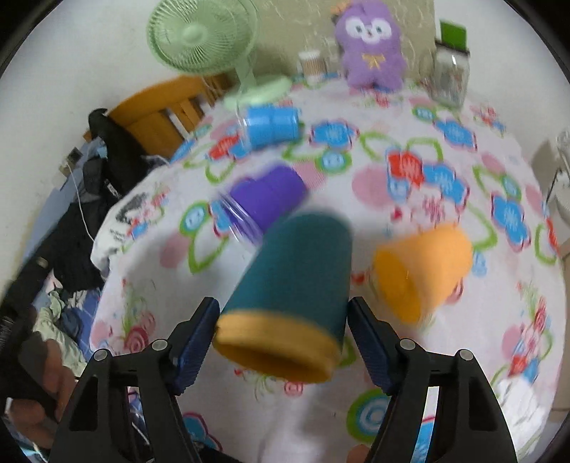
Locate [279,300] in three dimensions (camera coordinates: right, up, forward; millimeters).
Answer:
(-2, -24, 90)

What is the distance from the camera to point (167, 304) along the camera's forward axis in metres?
0.237

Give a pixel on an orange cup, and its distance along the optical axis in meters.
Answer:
(423,271), 0.116 meters

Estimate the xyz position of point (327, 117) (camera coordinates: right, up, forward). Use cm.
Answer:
(7.4, 21.4, 32.3)

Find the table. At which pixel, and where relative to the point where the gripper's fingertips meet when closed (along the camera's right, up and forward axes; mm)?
[462,170], offset (244, 136, 83)

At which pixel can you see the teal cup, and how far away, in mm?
(292, 281), 99 mm

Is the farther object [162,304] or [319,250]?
[162,304]

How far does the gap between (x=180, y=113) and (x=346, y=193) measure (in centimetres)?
67.9

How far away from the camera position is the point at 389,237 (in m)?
0.205

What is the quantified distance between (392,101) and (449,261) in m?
0.349

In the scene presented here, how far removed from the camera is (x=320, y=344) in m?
0.080

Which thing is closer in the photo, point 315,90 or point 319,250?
point 319,250

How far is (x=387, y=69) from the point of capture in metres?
0.290

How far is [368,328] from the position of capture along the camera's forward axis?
0.273 ft

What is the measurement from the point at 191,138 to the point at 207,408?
0.484 m

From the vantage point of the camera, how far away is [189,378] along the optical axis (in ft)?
0.220

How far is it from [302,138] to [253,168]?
9.0cm

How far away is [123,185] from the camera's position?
716 millimetres

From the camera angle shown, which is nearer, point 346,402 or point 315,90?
point 346,402

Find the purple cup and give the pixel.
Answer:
(267, 199)

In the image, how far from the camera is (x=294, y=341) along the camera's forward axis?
0.078 meters
